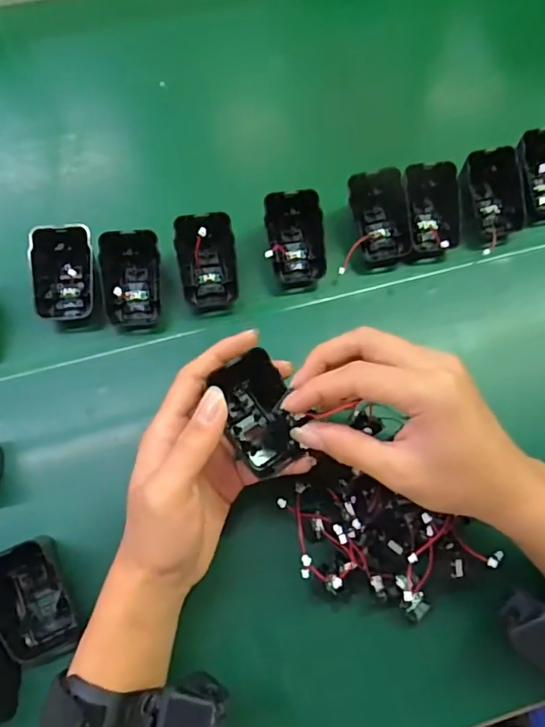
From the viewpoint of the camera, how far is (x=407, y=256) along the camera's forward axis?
0.43 m

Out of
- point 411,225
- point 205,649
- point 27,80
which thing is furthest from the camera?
point 27,80

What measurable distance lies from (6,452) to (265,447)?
0.604 feet

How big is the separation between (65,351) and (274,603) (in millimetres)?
243

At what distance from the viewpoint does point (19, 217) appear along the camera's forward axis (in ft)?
1.43

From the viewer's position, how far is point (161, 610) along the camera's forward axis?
29.1 centimetres

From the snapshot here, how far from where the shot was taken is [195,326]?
16.16 inches

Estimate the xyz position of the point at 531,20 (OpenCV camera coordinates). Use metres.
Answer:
(0.331, -0.439, 0.668)

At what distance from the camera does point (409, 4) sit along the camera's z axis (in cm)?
69.3

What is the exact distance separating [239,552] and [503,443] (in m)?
0.18

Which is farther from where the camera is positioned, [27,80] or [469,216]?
[27,80]

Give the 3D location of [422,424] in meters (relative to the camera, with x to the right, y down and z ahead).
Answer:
(0.075, 0.030, 0.260)

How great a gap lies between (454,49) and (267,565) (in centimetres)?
71.6

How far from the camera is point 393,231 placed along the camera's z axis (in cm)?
42.2

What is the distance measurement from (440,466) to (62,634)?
25.1 centimetres

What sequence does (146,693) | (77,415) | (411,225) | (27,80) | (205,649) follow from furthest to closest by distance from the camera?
(27,80), (411,225), (77,415), (205,649), (146,693)

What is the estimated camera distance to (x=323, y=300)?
420 mm

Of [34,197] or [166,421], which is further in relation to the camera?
[34,197]

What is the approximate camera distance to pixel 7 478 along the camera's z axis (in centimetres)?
36.4

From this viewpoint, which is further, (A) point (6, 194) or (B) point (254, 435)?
(A) point (6, 194)

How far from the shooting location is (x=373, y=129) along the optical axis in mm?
807

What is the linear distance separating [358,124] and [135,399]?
62.8 centimetres

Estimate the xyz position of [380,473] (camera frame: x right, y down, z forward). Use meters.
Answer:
(0.057, 0.059, 0.278)
